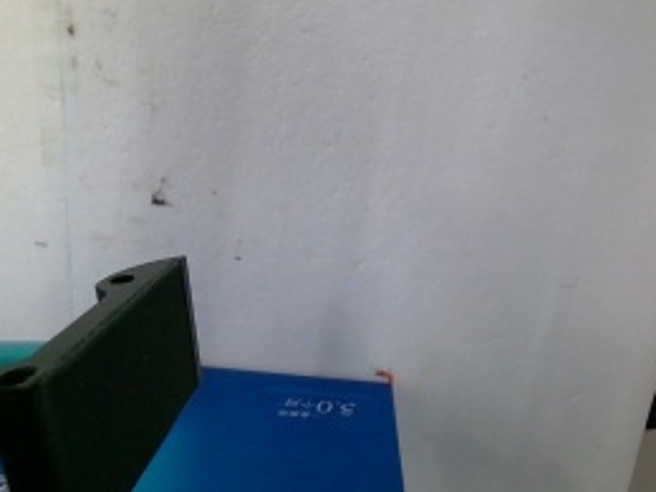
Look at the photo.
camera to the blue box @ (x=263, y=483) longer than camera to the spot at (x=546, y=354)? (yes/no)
no

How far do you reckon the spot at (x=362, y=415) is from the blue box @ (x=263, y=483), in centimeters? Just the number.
6

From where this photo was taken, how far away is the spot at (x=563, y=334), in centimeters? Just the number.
26

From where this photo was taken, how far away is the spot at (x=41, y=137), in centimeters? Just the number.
25

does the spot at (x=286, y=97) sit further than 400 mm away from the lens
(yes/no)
no

